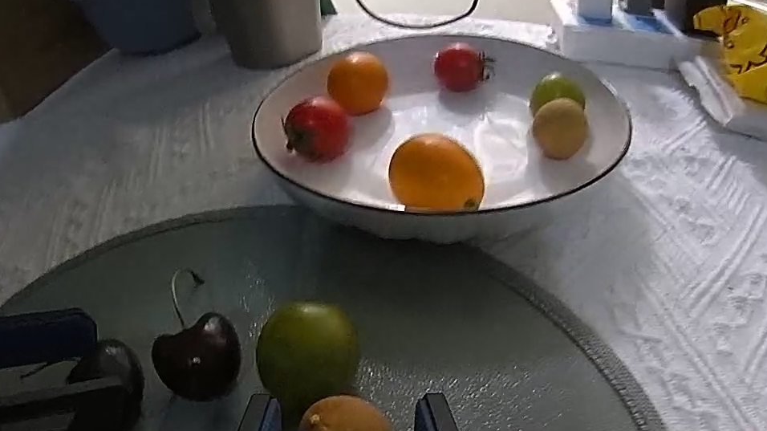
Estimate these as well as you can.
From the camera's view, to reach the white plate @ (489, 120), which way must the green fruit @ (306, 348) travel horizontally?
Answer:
right
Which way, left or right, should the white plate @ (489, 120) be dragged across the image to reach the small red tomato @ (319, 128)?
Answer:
left
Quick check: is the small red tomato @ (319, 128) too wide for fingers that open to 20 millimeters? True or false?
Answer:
true
